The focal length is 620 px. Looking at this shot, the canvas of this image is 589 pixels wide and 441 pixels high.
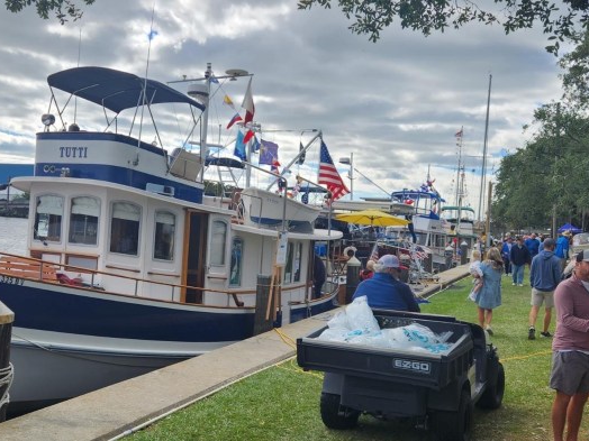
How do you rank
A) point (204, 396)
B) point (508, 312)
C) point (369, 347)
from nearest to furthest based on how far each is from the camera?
point (369, 347) < point (204, 396) < point (508, 312)

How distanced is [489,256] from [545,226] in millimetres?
50986

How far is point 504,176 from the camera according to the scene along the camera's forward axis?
135 feet

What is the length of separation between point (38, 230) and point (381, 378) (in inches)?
279

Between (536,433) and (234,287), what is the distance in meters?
6.74

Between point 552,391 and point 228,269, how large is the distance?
229 inches

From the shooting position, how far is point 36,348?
26.1 feet

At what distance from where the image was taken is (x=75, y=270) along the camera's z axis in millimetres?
8631

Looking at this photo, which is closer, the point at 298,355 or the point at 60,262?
the point at 298,355

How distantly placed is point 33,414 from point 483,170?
110 ft

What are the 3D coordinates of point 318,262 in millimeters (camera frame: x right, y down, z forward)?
(588, 1024, 15394)

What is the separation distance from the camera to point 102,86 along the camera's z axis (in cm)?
1027

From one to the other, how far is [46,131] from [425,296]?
11.7 m

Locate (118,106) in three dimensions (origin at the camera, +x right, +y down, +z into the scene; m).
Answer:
(-3.20, -2.09, 11.17)

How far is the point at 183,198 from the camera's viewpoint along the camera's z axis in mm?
10885

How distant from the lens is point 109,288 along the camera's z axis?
957 cm

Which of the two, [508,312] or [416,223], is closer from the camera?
[508,312]

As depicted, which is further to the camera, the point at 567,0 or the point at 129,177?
the point at 129,177

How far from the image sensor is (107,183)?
9.18m

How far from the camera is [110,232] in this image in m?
9.56

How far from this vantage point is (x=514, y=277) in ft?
66.6

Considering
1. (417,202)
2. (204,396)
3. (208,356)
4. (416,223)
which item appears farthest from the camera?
(417,202)

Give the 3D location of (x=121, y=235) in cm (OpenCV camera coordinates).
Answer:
(-273, 23, 972)
